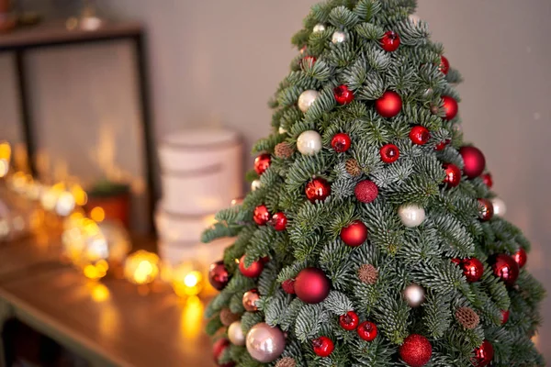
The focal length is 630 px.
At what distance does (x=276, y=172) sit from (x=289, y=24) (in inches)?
26.9

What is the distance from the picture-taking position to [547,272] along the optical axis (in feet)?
3.85

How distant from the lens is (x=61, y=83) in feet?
7.29

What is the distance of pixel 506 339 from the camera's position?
34.3 inches

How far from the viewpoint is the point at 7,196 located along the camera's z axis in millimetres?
2016

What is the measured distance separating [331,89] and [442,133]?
0.51 ft

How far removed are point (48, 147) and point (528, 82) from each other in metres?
1.79

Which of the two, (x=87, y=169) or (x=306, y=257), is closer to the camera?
(x=306, y=257)

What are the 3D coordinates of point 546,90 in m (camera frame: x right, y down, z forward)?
(0.48, -0.16, 1.10)

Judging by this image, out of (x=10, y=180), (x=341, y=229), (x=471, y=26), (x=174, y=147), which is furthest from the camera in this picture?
(x=10, y=180)

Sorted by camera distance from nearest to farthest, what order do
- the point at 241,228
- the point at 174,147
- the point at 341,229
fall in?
the point at 341,229, the point at 241,228, the point at 174,147

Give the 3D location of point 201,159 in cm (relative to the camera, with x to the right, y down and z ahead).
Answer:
(-18, -6, 150)

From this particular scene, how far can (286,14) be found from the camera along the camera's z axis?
1.46 m

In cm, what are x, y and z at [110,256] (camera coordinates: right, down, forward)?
(-43, 19, 164)

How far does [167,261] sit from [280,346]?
0.78m

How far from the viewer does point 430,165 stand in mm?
815

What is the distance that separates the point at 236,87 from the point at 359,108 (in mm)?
874

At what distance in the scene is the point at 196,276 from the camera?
1493mm

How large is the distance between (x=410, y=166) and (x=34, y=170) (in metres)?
1.84

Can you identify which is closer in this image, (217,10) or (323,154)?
(323,154)

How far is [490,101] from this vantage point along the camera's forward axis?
1179 mm

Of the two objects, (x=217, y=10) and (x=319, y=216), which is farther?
(x=217, y=10)

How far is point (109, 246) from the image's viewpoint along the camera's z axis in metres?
1.65
